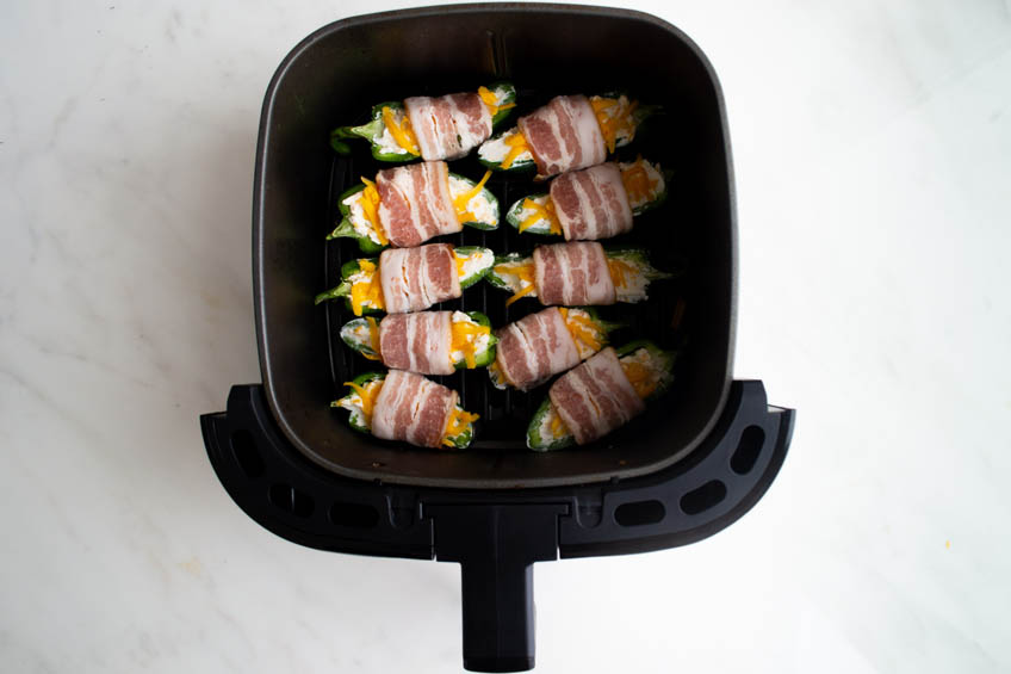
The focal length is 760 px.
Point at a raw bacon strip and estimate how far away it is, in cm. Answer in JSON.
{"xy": [595, 397], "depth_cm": 37.7}
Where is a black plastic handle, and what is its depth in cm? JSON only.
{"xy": [496, 515], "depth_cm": 31.1}
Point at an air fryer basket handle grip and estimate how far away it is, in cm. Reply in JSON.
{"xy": [497, 575], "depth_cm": 31.0}
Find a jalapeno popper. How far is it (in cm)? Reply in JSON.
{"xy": [576, 274], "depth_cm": 38.5}
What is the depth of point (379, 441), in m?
0.390
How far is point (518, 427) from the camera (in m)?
0.399
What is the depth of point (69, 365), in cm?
43.8
